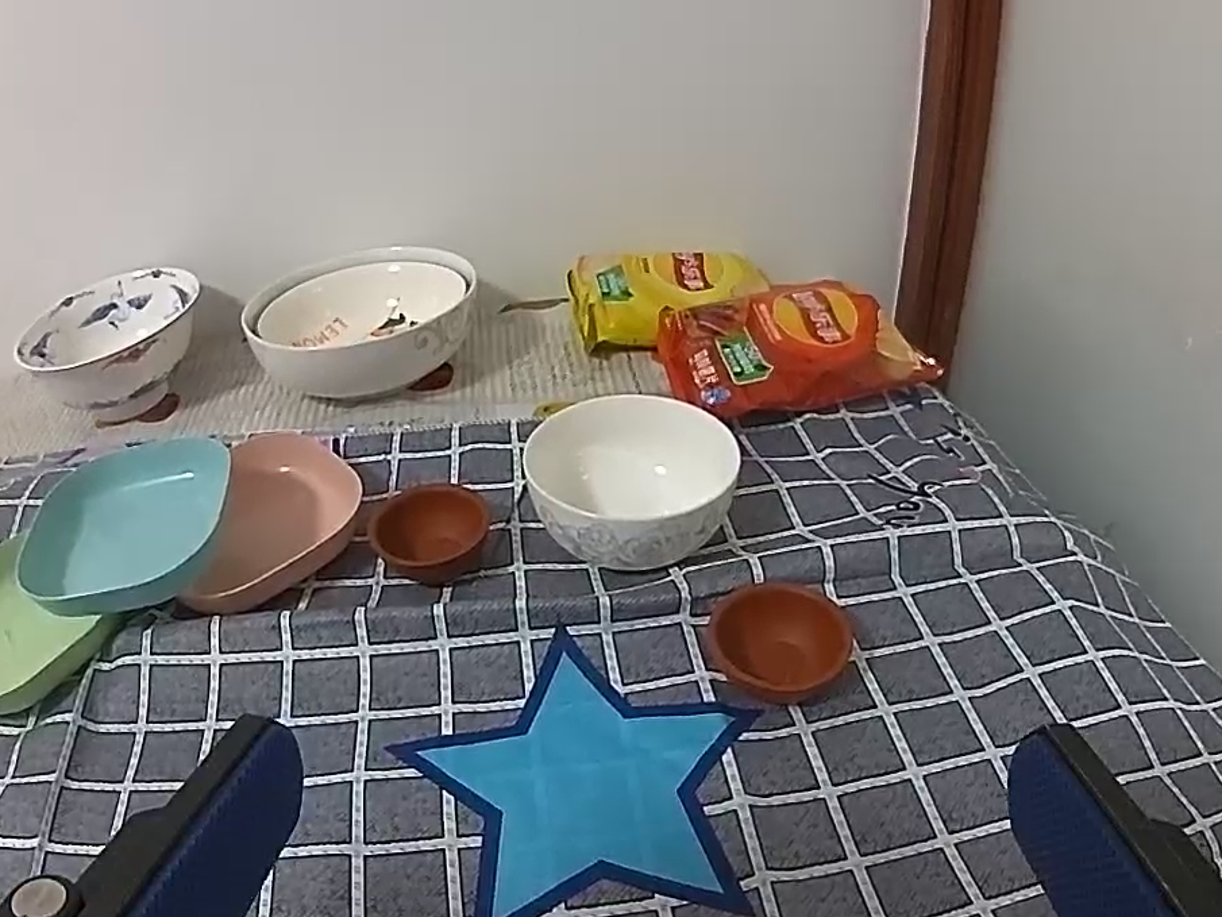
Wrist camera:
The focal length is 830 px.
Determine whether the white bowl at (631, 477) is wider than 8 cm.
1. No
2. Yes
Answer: 2
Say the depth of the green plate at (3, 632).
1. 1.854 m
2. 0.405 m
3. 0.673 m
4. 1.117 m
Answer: 2
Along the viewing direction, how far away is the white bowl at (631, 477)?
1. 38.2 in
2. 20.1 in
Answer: 2
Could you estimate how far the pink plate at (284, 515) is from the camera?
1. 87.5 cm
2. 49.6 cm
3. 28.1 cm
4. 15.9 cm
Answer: 2
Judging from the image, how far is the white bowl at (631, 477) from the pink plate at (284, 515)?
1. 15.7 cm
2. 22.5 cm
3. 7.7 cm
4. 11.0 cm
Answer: 2
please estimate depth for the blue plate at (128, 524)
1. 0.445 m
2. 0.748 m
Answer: 1
